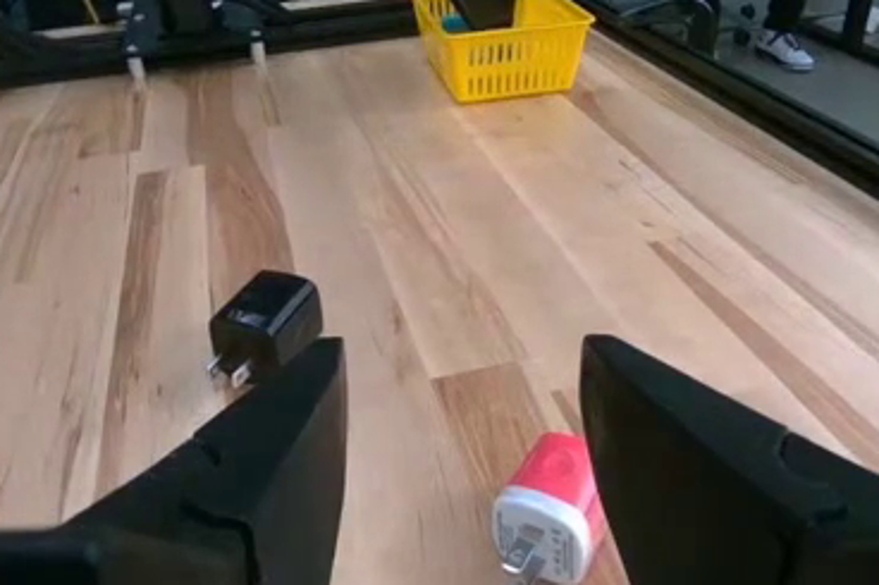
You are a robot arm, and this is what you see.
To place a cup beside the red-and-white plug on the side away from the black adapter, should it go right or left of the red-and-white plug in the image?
Right
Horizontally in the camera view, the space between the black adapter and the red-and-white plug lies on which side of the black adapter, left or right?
Right
